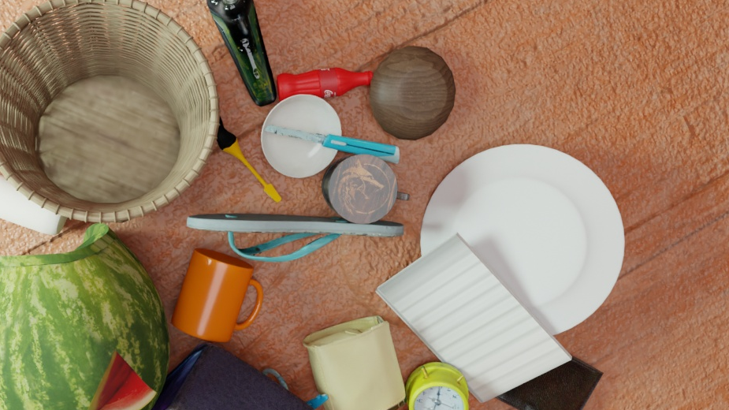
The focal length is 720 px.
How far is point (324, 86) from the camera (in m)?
0.88
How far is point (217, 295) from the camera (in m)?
0.86
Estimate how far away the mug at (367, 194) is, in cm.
87.9
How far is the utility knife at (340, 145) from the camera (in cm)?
89.6
